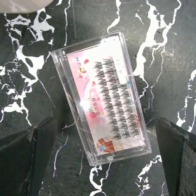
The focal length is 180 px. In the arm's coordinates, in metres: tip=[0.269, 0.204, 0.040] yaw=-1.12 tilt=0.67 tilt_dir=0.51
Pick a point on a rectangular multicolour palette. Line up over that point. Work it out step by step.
Rectangular multicolour palette: pixel (102, 98)
Going straight down, the gripper lands at: (107, 111)
Offset right in the picture ≈ -0.004 m
Offset up in the picture ≈ 0.014 m
Picture right, in the arm's axes = (cos(yaw), sin(yaw)) = (cos(-1.12), sin(-1.12)) = (0.436, -0.900)
Picture up, in the arm's axes = (-sin(yaw), cos(yaw)) = (0.900, 0.436)
Move = offset right × picture right + offset up × picture up = -0.004 × (0.436, -0.900) + 0.014 × (0.900, 0.436) = (0.011, 0.010) m
Goal = tip + move = (0.269, 0.204) + (0.011, 0.010) = (0.280, 0.214) m
Length of the move = √(0.011² + 0.010²) = 0.015 m
Already lined up (within 0.02 m)? 0.015 < 0.02, so yes
